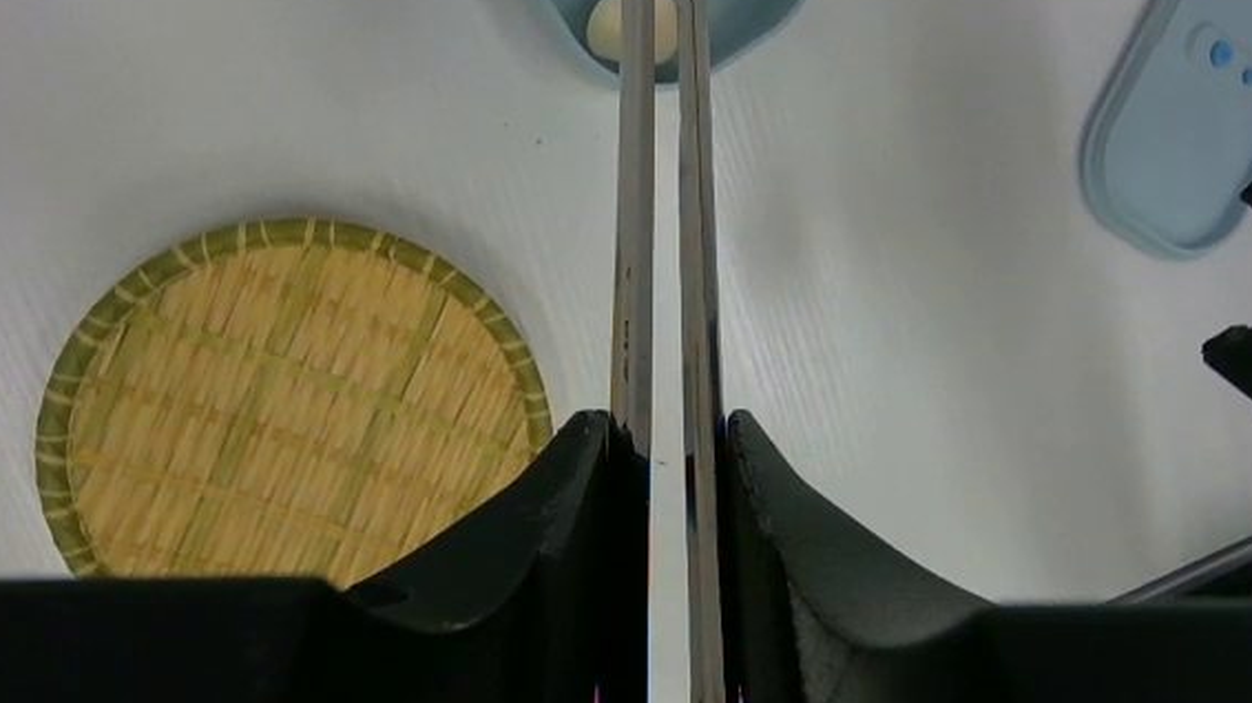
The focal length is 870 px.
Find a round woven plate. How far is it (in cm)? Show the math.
Location: (295, 396)
Opposite edges: (47, 390), (546, 411)
Size in pixels = sqrt((546 - 47)^2 + (411 - 390)^2) = 499 px
True size ≈ 17.1 cm
Distance = focal length * true size / size in pixels = 870 * 17.1 / 499 = 29.8 cm
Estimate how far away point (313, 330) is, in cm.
31.8
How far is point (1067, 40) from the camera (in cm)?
38.7
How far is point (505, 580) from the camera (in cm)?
7.9
